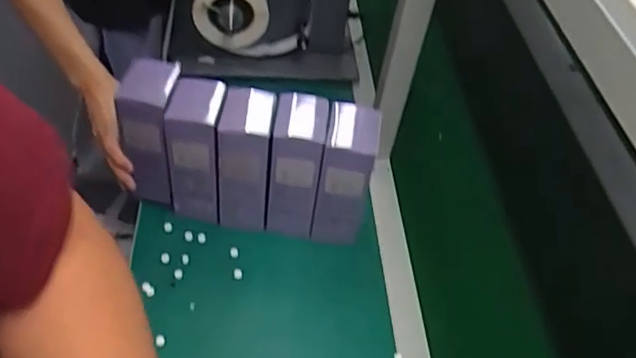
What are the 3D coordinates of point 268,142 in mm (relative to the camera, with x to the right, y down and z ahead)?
(-60, -45, 722)

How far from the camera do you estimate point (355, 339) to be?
2.505ft

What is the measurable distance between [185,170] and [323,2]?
0.511 metres

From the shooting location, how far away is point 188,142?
745 millimetres

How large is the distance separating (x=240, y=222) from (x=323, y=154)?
0.175 m

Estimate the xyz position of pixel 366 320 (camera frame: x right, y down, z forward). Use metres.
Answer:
(0.062, 0.181, 0.774)

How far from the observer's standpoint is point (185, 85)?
77.3 centimetres

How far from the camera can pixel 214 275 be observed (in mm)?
810

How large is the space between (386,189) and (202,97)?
1.179ft

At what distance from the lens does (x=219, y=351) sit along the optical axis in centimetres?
74.6

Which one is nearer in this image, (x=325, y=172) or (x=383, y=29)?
(x=325, y=172)

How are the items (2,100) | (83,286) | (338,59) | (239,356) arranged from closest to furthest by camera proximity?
1. (2,100)
2. (83,286)
3. (239,356)
4. (338,59)

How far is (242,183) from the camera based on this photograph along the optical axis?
30.15 inches

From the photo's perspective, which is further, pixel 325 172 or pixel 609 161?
pixel 609 161

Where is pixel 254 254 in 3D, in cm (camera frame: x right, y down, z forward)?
(-8.8, 10.3, 82.3)

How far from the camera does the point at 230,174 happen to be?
2.493 ft

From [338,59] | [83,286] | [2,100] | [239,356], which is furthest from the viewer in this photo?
[338,59]

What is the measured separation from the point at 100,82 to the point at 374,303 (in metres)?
0.475

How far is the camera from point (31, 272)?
370mm

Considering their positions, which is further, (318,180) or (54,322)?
(318,180)

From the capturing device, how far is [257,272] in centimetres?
81.5

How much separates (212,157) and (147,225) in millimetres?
168

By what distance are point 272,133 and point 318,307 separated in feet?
0.782
